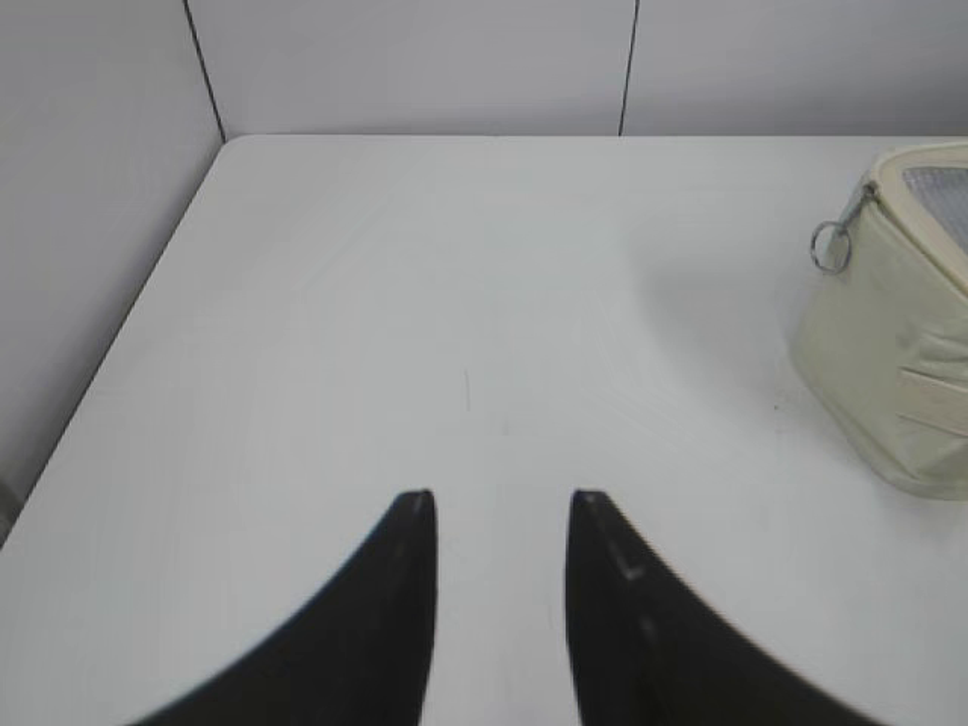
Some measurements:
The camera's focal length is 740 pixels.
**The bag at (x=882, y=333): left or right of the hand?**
right

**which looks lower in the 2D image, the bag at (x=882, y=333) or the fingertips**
the fingertips

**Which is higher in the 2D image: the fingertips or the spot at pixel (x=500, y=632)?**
the fingertips

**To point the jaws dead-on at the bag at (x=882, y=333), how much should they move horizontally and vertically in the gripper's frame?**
8.1 inches to the right / 2.5 inches down

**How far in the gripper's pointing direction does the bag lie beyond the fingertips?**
10.7 inches

